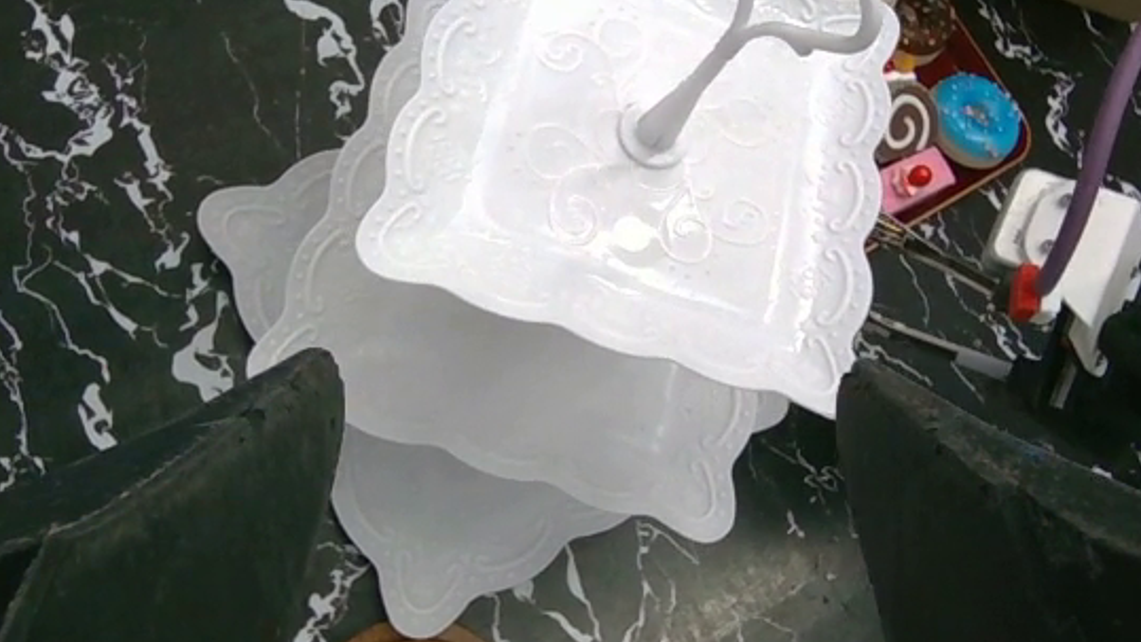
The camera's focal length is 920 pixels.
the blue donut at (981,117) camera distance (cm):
59.1
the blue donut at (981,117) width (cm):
5.5
